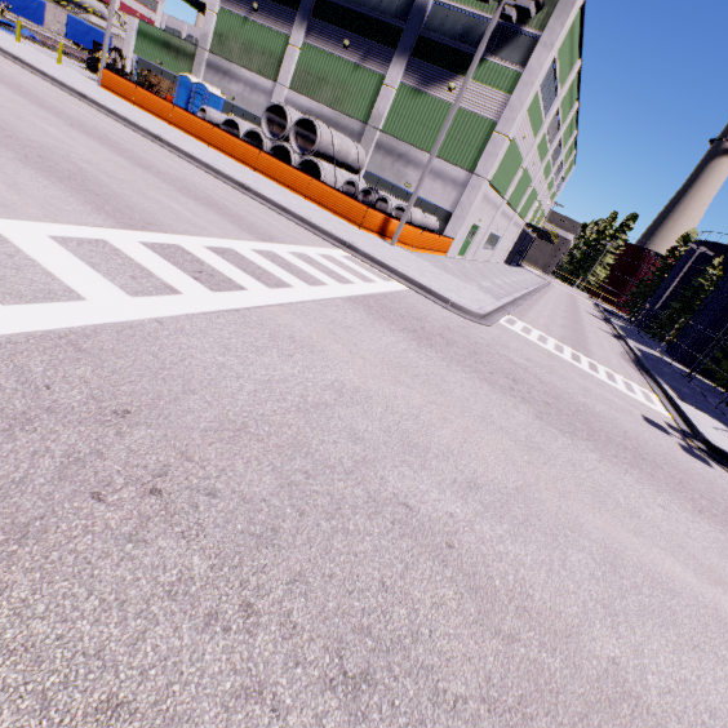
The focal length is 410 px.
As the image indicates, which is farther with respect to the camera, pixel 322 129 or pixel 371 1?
pixel 371 1

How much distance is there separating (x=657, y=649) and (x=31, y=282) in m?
7.72

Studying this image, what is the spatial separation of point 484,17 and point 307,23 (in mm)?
12017

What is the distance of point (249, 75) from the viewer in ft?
99.8

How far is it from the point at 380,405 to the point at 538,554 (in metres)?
2.63

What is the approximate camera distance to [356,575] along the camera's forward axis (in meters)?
3.29

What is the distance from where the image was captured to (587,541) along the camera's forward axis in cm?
502

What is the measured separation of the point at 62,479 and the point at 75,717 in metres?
1.51

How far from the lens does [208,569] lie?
287 centimetres

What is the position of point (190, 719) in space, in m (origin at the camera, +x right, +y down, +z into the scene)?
(-0.88, 1.80, 2.17)

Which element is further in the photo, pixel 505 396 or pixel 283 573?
pixel 505 396

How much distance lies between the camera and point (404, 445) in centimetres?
519

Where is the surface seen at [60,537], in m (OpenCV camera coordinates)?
(-1.88, 1.08, 2.68)

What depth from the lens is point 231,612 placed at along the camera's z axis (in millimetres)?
2688

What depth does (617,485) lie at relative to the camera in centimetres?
683

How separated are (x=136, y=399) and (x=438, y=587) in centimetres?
321

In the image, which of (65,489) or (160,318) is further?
(160,318)

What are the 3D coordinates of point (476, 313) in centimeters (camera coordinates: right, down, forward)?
(379, -172, 1361)

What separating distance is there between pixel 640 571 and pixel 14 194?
1066 cm

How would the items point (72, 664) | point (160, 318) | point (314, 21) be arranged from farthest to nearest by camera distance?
point (314, 21) > point (160, 318) > point (72, 664)

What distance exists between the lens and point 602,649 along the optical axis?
11.9 ft

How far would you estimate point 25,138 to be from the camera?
9.91 m

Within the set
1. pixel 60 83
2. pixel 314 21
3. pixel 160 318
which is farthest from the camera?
pixel 314 21
